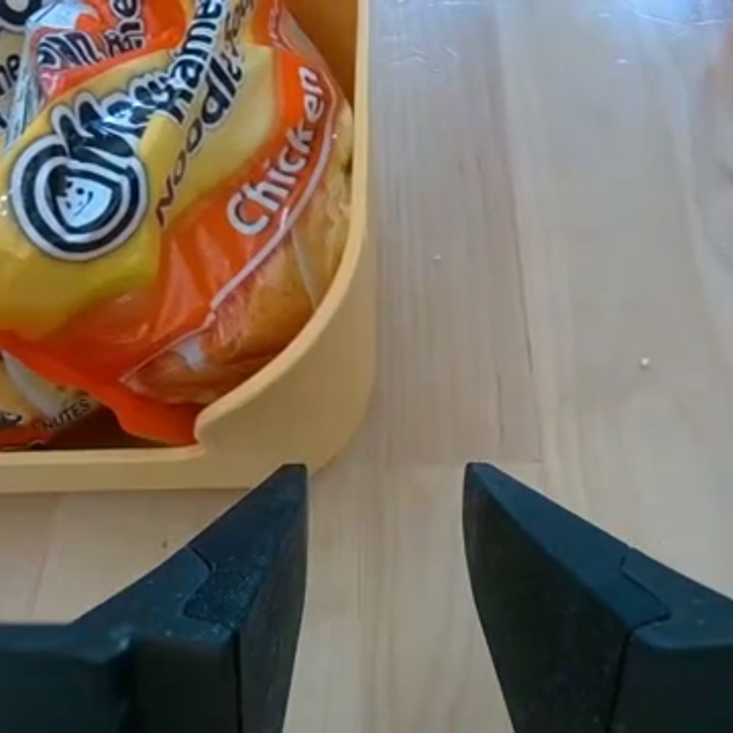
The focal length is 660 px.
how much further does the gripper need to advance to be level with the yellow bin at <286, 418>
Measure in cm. 3.0
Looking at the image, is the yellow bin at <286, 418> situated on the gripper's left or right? left
